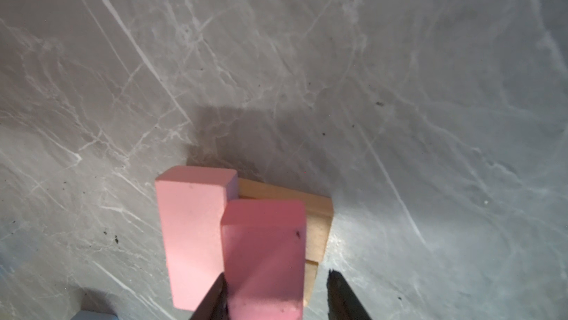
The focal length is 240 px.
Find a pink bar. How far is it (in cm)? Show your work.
Location: (263, 225)
Edges: (225, 278), (303, 278)
Apparent size = 303 - 225 = 78 px
True size ≈ 2.7 cm
Distance from the camera = focal length * true size / apparent size = 240 * 2.7 / 78 = 8.3 cm
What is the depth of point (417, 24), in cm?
8.9
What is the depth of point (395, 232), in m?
0.114
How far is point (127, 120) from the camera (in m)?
0.118
